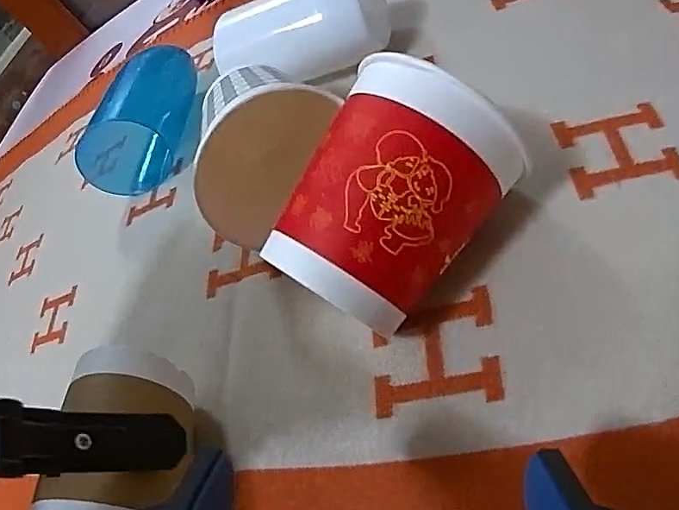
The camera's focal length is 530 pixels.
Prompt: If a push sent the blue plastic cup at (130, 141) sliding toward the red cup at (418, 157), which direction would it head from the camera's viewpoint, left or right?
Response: right

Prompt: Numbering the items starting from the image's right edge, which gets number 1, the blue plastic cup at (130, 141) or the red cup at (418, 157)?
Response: the red cup

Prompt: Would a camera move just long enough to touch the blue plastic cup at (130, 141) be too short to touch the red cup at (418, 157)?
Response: no

